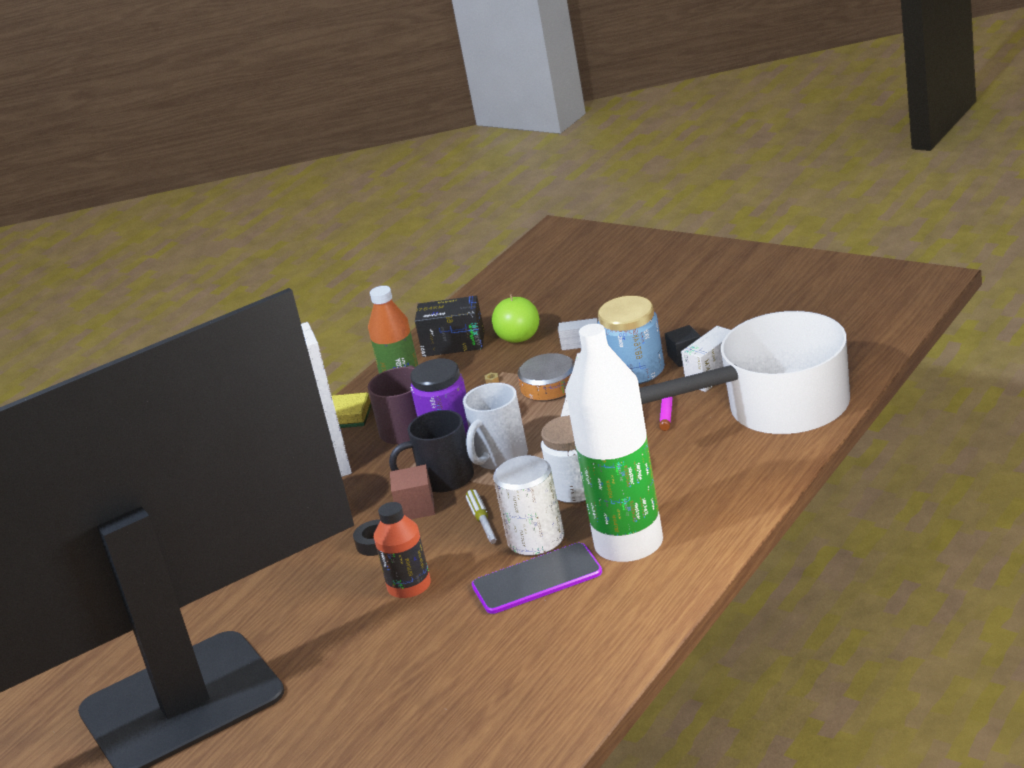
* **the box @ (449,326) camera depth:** 2.9 metres
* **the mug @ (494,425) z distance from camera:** 2.6 metres
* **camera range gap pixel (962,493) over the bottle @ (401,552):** 1.4 metres
